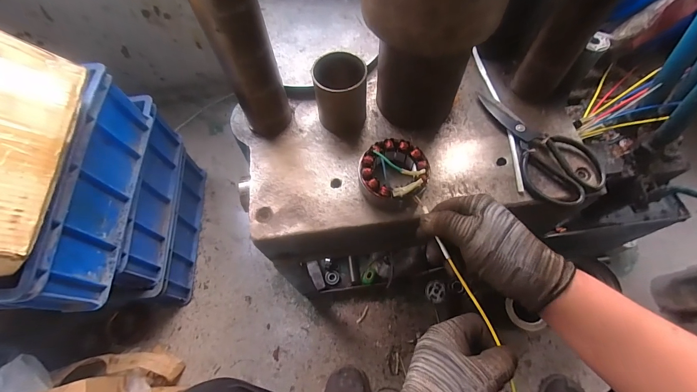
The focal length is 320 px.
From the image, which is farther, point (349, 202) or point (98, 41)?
point (98, 41)

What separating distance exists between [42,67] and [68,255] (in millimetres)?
265

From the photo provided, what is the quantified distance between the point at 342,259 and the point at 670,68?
691 millimetres

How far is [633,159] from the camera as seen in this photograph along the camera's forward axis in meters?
0.527

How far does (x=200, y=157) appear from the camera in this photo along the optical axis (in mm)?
1003

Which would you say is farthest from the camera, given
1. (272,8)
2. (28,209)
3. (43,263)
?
(272,8)

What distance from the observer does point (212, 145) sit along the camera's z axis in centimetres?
101.3

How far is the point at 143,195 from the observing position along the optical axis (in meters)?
0.689

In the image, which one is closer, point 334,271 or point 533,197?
point 533,197

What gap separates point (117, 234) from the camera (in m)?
0.571

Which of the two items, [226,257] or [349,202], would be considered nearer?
[349,202]

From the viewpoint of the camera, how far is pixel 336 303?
0.788 meters

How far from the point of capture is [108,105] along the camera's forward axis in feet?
1.882

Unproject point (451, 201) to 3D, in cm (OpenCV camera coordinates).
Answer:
(11.1, 0.6, 34.8)

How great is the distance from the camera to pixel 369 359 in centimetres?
73.7

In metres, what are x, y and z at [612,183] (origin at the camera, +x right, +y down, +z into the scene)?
(0.444, -0.021, 0.541)

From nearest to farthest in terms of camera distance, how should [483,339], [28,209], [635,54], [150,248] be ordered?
[483,339]
[28,209]
[150,248]
[635,54]

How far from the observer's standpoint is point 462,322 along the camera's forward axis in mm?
317

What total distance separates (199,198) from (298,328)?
0.459 m

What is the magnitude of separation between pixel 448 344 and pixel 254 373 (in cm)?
59.4

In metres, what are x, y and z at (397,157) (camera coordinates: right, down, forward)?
(0.065, -0.052, 0.426)

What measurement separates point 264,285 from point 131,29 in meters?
0.818

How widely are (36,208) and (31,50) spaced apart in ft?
0.713
